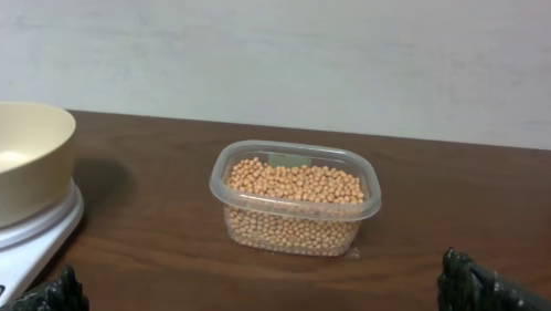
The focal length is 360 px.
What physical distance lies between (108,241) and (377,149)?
1.344 ft

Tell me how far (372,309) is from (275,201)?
0.395 ft

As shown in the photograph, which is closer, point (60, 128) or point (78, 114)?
point (60, 128)

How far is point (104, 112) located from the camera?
0.620 metres

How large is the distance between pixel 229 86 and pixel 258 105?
0.059 metres

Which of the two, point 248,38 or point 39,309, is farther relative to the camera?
point 248,38

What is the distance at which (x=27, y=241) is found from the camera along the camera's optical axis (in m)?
0.296

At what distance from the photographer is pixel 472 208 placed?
0.448m

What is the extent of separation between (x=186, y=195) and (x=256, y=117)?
23.7 centimetres

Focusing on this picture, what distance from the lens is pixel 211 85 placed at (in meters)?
0.593

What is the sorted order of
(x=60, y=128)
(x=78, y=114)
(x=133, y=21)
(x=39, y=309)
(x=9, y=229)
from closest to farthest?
(x=39, y=309) < (x=9, y=229) < (x=60, y=128) < (x=133, y=21) < (x=78, y=114)

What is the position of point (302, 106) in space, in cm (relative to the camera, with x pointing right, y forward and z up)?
(4.3, 60.8, 8.1)

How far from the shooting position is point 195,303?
0.940 feet

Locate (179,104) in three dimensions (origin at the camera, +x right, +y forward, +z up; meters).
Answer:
(-0.166, 0.609, 0.087)

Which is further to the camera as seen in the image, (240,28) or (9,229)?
(240,28)

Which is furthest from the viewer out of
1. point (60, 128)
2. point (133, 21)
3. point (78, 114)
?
point (78, 114)

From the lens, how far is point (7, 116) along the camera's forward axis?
0.365 meters

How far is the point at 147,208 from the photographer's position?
39.2cm

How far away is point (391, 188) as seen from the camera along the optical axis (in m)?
0.475

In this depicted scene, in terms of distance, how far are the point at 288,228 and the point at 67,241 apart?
0.216 metres

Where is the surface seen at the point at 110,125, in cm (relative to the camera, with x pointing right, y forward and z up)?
(-27.2, 57.7, 4.9)

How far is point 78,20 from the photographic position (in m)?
0.548

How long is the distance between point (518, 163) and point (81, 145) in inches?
26.12
